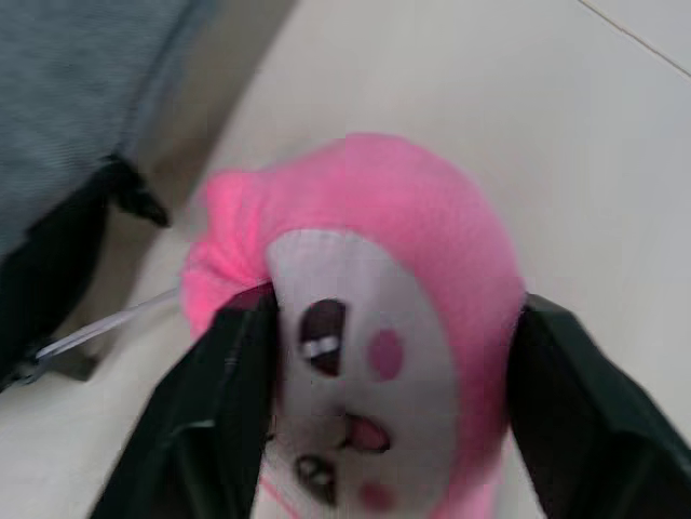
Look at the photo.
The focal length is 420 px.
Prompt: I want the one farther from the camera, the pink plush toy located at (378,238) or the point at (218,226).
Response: the point at (218,226)

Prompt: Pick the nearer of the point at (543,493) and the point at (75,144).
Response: the point at (543,493)

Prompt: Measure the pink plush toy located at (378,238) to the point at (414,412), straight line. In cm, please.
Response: 3.1 centimeters

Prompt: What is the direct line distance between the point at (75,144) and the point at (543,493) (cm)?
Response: 11.5 centimeters

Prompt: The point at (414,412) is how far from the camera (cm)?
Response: 7.4 centimeters

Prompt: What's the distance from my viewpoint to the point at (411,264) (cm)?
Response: 7.5 centimeters

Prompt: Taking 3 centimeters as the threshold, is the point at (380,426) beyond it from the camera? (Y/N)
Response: Y

